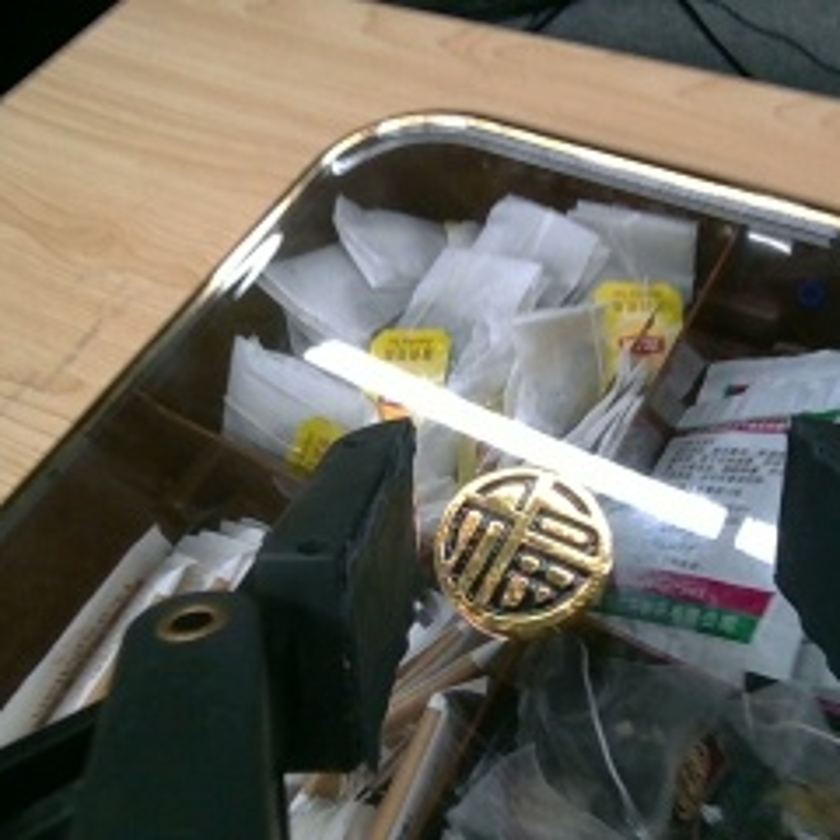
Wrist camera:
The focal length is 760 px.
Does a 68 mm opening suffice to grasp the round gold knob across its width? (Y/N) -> Y.
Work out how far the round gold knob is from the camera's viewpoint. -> Roughly 139 mm.
